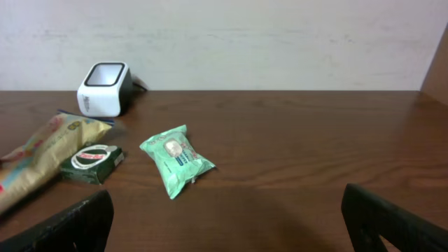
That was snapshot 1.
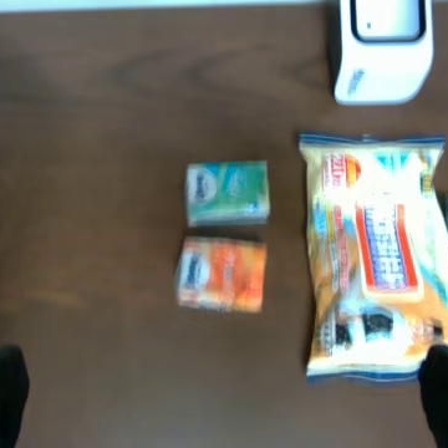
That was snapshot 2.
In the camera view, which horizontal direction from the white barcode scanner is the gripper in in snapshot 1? right
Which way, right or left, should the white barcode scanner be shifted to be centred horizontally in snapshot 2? left
